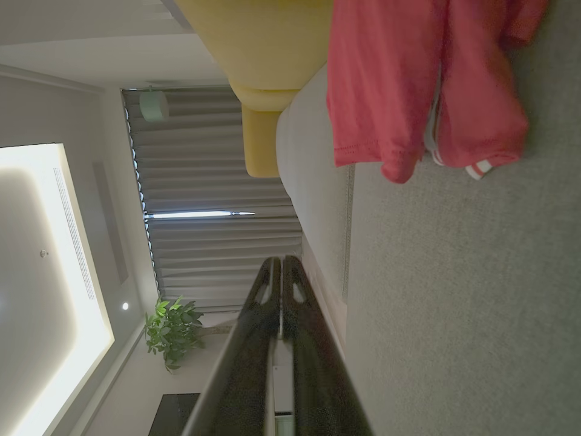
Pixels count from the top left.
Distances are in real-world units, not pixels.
Tell me the distance between the point at 454,59 and the point at 167,112.
Answer: approx 10.9 feet
Tell me the distance from the viewpoint to the point at 497,274.
Answer: That's 0.5 feet.
Tell me whether the point at 43,362 is closer to the camera than the point at 21,56. Write 1 for yes and 0 for no.
Answer: 0
Please tell me the depth of the point at 138,346 as seen from the camera.
Answer: It's roughly 11.5 feet from the lens.
distance from camera to the point at 454,59?
Answer: I'd estimate 0.5 feet.
Ranking the point at 465,145 and the point at 167,112 by distance from the camera, which comes out farther?
Answer: The point at 167,112 lies farther out.
